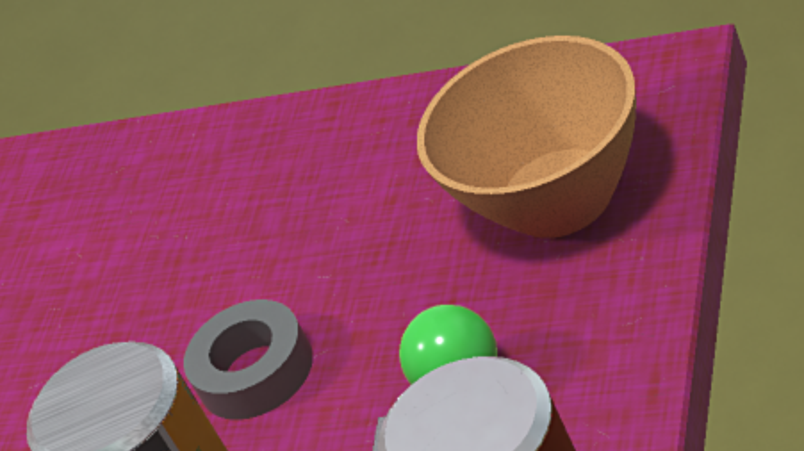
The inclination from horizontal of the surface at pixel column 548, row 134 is 59°.
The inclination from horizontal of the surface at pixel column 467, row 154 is 64°.
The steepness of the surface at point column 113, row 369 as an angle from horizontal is 0°.
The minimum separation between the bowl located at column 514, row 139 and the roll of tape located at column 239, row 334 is 9cm.
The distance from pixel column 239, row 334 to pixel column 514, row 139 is 16cm.
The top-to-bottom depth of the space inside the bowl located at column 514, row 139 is 5cm.
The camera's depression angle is 40°.
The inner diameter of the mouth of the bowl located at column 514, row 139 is 10cm.
